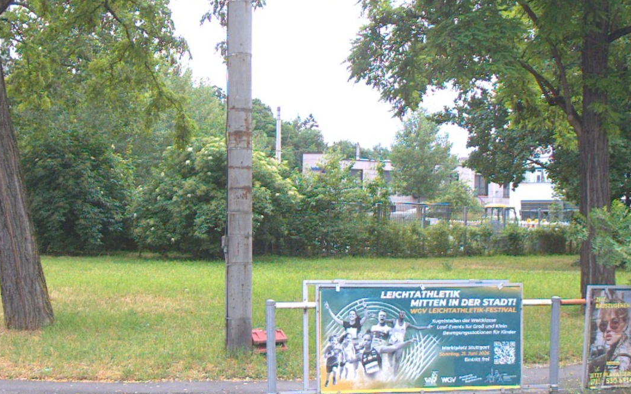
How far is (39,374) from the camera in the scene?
32.2ft

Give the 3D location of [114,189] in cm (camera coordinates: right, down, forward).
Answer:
(-684, -24, 3243)

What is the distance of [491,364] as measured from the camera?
336 inches

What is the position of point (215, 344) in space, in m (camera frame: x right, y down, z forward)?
(-1.18, 1.65, 11.21)

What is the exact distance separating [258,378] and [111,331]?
3193mm

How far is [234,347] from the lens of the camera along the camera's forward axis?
1037 centimetres

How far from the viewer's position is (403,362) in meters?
8.38

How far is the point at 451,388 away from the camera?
27.8 ft

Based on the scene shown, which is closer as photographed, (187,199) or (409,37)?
(409,37)

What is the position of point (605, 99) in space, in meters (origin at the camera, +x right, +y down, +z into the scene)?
(4.50, -1.44, 15.50)

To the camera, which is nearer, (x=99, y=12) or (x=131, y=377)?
(x=131, y=377)

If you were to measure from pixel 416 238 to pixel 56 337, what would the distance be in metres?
25.9

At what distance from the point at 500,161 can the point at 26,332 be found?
18.9 metres

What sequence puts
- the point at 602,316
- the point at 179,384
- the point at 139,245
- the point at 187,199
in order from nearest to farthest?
1. the point at 602,316
2. the point at 179,384
3. the point at 187,199
4. the point at 139,245

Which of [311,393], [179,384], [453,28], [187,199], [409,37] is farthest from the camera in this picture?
[187,199]

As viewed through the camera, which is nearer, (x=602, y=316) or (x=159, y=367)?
(x=602, y=316)

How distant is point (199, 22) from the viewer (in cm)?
1495

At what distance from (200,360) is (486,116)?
857 inches

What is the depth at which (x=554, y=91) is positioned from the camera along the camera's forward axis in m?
16.5

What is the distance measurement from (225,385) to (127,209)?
77.6 ft

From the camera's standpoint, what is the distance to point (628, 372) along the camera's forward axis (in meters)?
9.09

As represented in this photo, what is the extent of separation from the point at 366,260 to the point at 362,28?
1673 cm

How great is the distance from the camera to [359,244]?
114ft
